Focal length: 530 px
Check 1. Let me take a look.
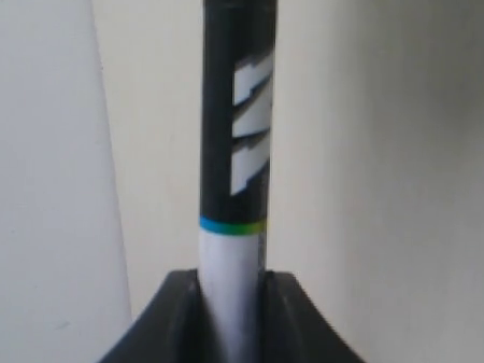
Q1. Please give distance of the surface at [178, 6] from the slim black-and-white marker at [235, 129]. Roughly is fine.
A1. 0.15 m

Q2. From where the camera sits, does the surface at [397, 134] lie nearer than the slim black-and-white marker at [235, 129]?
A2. No

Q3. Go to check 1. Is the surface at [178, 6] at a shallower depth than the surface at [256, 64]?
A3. No

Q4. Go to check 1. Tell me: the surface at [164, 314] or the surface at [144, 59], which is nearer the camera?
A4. The surface at [164, 314]

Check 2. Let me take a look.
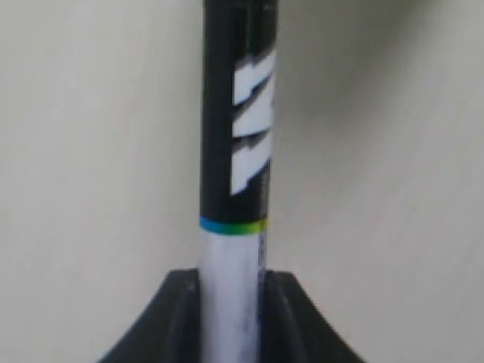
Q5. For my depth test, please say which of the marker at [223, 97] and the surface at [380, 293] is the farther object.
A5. The surface at [380, 293]

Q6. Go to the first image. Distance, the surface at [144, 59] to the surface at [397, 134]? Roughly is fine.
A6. 0.16 m

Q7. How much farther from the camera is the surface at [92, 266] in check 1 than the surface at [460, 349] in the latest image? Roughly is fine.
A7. 0.19 m

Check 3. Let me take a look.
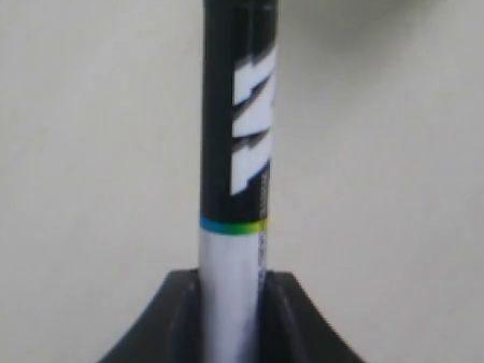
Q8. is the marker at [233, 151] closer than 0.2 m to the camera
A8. Yes

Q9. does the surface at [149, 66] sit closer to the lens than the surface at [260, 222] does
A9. No

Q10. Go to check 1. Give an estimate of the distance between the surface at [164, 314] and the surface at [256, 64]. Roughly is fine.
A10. 0.05 m

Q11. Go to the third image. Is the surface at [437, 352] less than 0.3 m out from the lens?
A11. Yes

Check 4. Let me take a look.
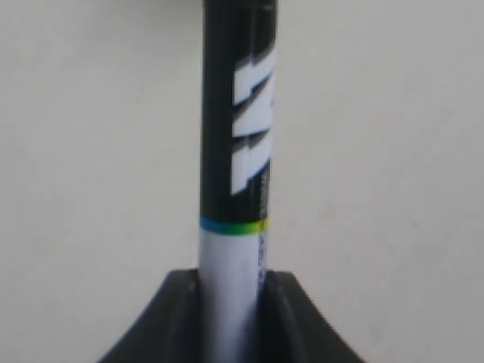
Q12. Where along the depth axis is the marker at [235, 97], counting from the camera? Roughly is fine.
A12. 0.09 m

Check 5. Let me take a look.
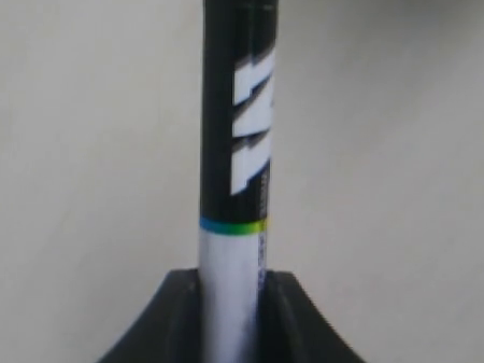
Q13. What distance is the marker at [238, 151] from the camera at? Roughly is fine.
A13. 0.09 m

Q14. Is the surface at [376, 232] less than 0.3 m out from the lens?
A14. Yes

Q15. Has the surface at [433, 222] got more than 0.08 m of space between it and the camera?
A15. Yes

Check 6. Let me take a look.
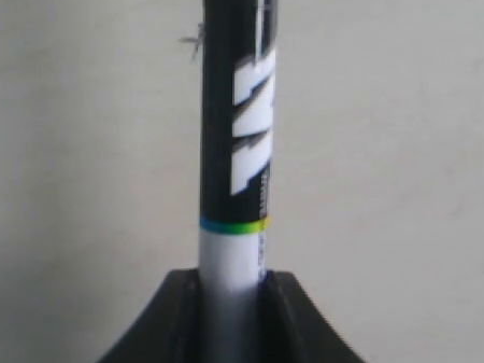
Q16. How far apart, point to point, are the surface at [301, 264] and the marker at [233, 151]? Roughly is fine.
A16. 0.06 m

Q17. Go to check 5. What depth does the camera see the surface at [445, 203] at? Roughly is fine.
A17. 0.15 m

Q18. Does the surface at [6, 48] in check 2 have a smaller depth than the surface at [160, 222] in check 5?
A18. No

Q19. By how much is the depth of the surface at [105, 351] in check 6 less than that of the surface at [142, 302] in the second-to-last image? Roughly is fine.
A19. 0.04 m

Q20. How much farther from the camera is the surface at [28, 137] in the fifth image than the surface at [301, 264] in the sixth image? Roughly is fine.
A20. 0.05 m

